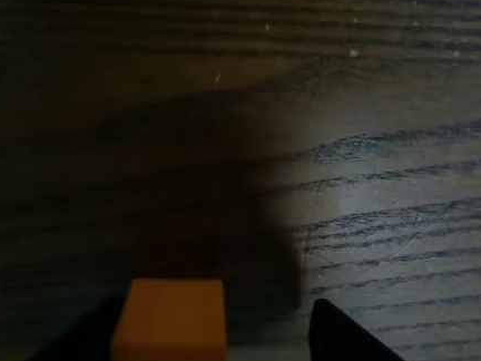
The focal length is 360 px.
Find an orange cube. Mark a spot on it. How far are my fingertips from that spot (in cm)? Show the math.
Where the fingertips would meet: pixel (213, 320), depth ≈ 9.6 cm
Orange cube: pixel (169, 351), depth ≈ 7.4 cm
Forward = object depth - fingertip depth = 7.4 - 9.6 = -2.2 cm
Right of the fingertips ≈ -0.9 cm
Down from the fingertips ≈ -0.2 cm
Straight-line distance = sqrt(forward^2 + right^2 + down^2) = sqrt((-2.2)^2 + (-0.9)^2 + (-0.2)^2) = 2.4 cm
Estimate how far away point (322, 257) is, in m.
0.101
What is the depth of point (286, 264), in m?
0.101
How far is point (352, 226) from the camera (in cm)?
9.8
